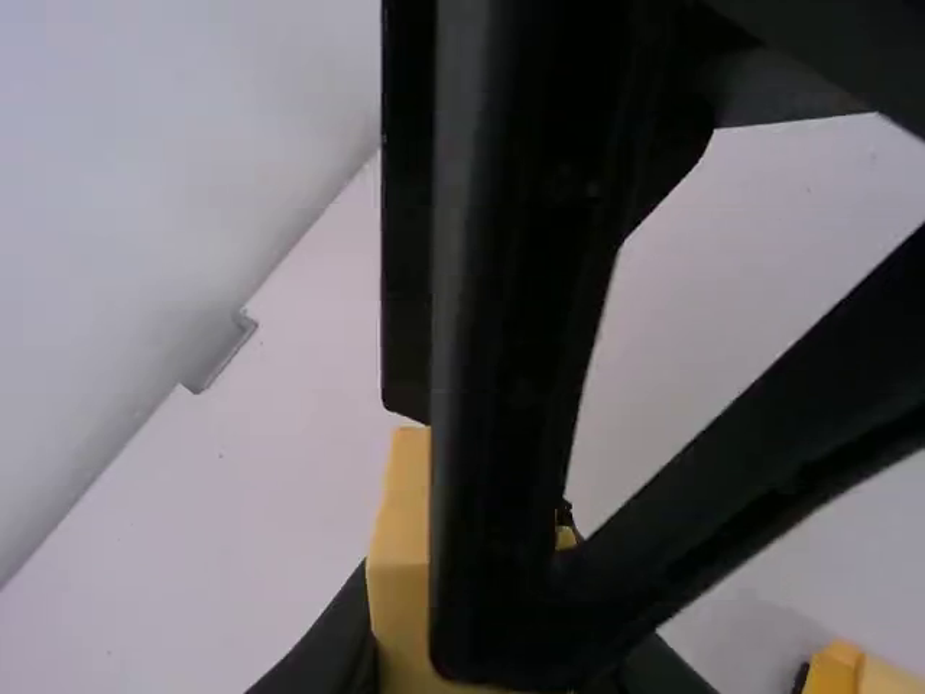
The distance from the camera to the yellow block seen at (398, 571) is 5.9 cm.
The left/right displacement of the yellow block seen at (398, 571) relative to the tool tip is 0.8 cm to the left.
